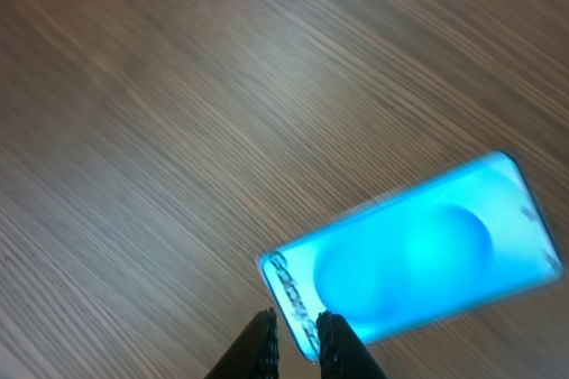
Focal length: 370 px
Input: How far away along the pointing direction is the phone at (x=443, y=248) from the gripper fingertips?
A: 90 mm
B: 145 mm
Output: A
Input: What's the sideways correction so the jaws line up with the phone at (x=443, y=248)?
A: right: 74 mm
B: left: 74 mm
Output: A
